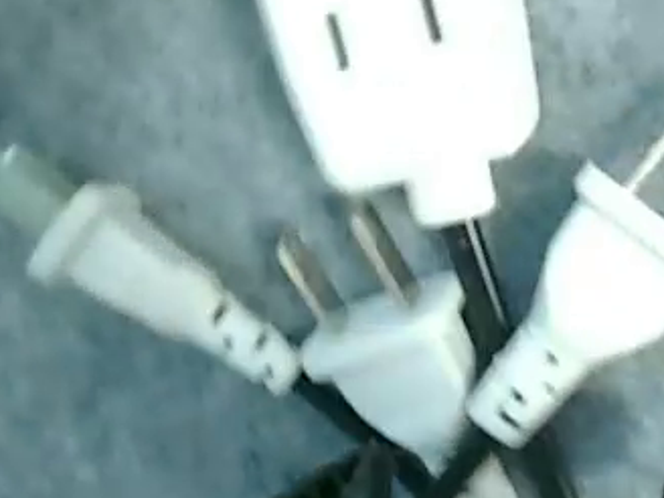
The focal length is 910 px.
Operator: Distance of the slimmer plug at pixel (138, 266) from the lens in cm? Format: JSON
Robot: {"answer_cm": 14.4}
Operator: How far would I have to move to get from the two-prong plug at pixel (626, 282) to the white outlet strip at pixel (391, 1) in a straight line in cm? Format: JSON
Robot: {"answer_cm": 4.8}
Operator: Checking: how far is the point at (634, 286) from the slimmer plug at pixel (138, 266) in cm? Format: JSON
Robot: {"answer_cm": 7.4}
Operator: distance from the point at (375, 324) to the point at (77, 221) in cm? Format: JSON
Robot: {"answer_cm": 4.7}
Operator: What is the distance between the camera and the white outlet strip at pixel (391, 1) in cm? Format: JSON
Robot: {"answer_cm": 12.0}
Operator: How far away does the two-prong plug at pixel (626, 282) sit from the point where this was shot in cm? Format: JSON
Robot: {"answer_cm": 12.0}
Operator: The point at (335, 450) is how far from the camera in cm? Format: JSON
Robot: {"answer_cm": 15.7}
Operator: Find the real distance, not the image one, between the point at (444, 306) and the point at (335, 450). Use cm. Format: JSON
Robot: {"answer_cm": 3.7}
